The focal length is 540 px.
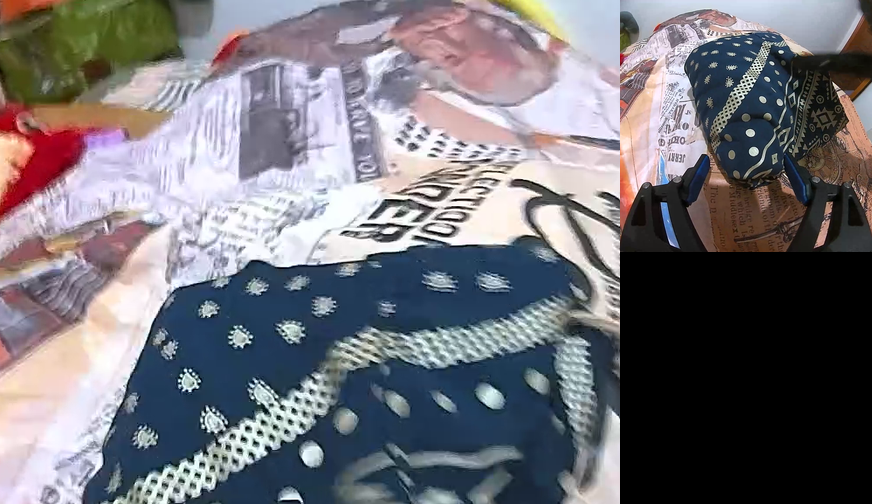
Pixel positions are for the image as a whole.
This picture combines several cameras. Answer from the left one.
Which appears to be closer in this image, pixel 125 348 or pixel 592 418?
pixel 592 418

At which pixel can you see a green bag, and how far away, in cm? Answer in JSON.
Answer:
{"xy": [80, 24], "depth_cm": 133.5}

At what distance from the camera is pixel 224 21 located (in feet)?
5.286

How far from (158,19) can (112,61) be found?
24.2 centimetres

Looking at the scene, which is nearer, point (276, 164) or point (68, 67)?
point (276, 164)

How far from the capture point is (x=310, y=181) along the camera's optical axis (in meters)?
0.483

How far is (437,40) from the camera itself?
576 mm

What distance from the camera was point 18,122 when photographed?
0.605m

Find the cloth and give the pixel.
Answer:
(316,382)

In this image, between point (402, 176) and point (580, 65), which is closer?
point (402, 176)

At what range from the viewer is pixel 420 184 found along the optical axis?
0.394m

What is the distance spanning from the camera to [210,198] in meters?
0.490

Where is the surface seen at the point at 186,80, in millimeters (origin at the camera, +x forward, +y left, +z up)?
(979, 222, 338)

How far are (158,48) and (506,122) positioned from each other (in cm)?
139.6

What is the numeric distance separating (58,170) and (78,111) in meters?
0.367

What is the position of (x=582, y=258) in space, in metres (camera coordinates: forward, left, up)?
(0.287, -0.160, 0.004)

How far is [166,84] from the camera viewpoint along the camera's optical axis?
97.1cm

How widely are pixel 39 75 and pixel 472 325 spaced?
5.330 feet

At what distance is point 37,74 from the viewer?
56.98 inches
